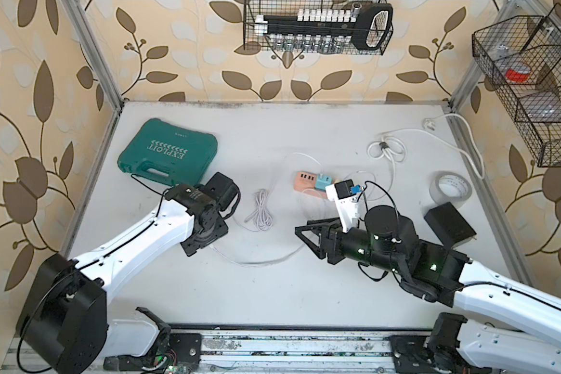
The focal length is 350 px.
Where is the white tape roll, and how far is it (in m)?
(448, 187), 1.008 m
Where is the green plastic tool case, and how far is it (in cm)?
(157, 149), 104.1 cm
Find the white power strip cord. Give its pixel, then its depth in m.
(453, 128), 1.181 m
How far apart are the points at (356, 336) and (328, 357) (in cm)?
7.9
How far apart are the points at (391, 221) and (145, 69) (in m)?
0.92
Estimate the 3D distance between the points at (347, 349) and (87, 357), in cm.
54.5
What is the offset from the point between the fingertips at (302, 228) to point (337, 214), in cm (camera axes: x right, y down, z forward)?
5.6, -4.4, -7.5
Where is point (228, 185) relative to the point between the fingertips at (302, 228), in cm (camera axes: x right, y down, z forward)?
-14.6, -9.2, -3.4
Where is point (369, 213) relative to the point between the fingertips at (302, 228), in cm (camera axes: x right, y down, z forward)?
9.4, -6.1, -14.5
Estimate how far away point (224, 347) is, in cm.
76.4
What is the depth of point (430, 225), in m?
0.93
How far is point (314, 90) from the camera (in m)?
1.23
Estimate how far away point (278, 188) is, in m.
1.02
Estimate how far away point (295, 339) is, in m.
0.78
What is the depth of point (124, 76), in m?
1.20
